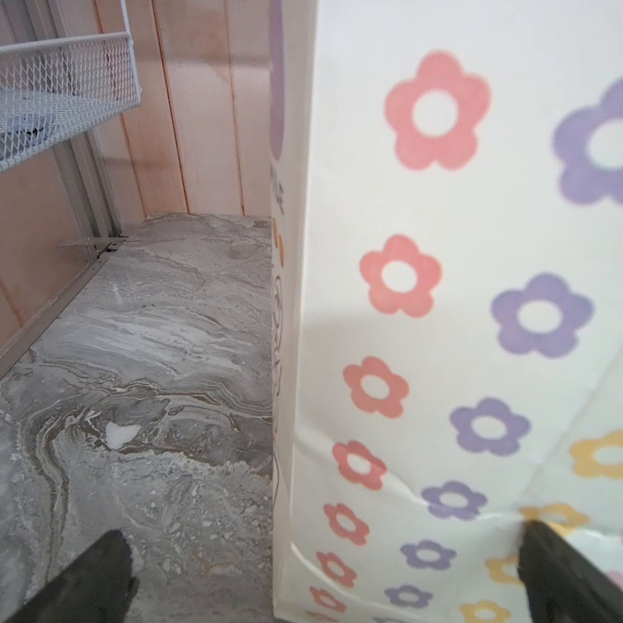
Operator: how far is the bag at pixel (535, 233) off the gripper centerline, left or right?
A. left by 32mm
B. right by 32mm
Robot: B. right by 32mm
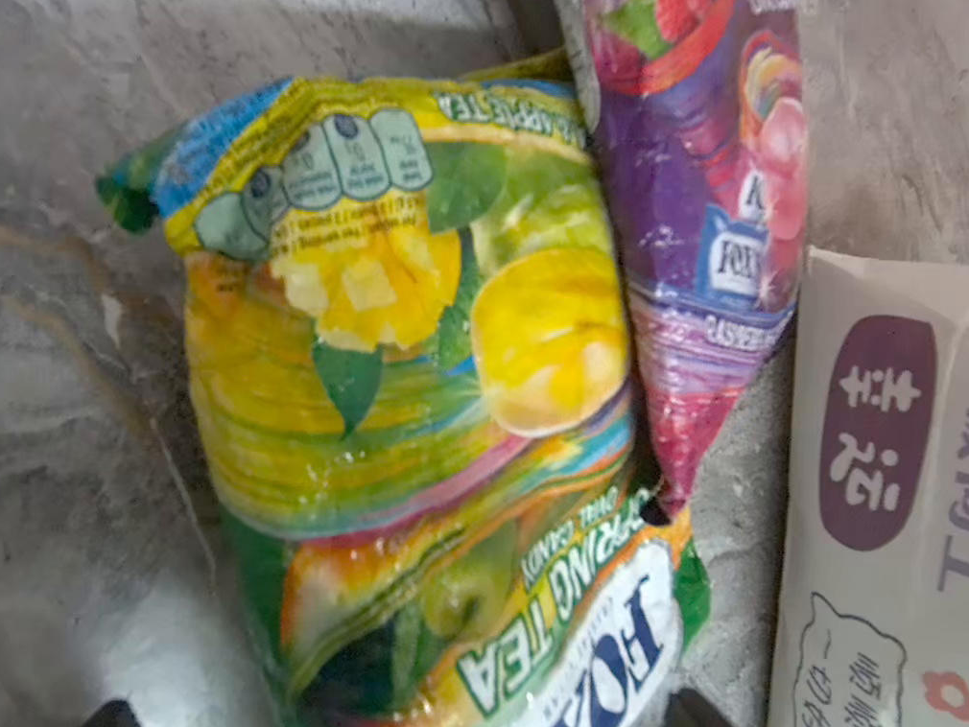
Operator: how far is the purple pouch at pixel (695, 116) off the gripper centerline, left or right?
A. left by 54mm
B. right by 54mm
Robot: B. right by 54mm
